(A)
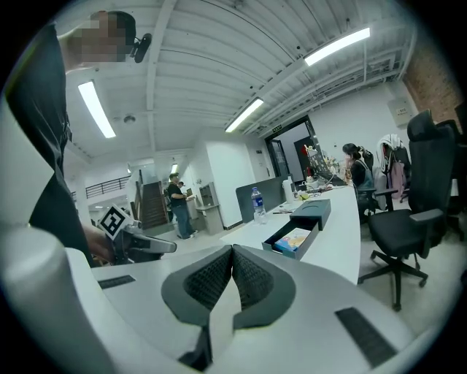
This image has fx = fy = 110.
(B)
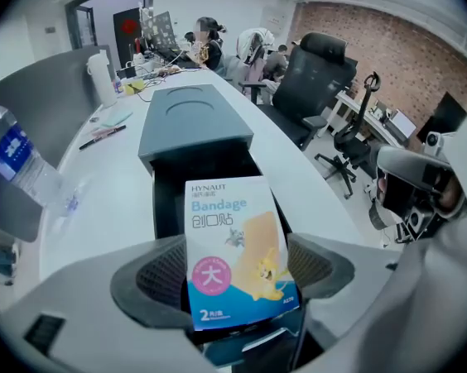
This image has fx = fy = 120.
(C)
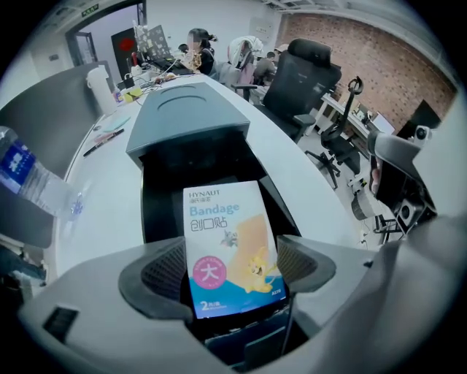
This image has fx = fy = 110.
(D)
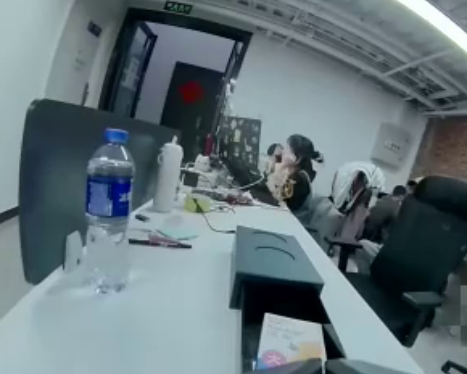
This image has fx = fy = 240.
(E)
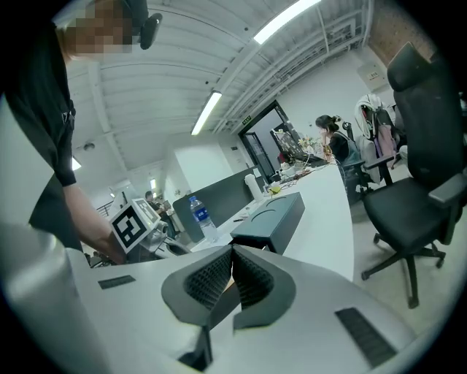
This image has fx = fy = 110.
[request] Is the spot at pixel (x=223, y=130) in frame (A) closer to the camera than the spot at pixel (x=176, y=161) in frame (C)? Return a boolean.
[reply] false
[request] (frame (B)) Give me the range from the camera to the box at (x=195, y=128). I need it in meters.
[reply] 0.15 m
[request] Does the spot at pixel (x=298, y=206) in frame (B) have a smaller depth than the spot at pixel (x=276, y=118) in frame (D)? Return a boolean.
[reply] true
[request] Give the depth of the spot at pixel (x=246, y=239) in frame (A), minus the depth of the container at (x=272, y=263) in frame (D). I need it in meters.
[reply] 0.12 m
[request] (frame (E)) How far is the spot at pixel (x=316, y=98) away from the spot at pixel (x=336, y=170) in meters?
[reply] 3.11 m
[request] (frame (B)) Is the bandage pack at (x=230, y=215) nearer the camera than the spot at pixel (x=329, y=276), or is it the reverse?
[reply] the spot at pixel (x=329, y=276)
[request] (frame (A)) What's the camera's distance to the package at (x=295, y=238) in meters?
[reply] 0.35 m
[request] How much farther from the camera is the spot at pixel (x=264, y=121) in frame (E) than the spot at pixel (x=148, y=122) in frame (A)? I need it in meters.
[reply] 1.67 m
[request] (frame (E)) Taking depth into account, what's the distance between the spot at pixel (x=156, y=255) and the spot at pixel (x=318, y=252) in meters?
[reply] 0.30 m
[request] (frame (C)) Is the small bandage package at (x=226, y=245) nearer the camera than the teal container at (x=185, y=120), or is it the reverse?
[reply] the small bandage package
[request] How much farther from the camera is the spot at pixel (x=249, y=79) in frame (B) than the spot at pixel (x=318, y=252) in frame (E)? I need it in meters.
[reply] 0.97 m
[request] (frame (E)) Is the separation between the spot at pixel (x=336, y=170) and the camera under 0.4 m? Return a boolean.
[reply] false
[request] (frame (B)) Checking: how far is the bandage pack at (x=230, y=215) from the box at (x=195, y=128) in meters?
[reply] 0.12 m
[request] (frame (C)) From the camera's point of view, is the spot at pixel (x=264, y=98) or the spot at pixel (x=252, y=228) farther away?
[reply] the spot at pixel (x=264, y=98)
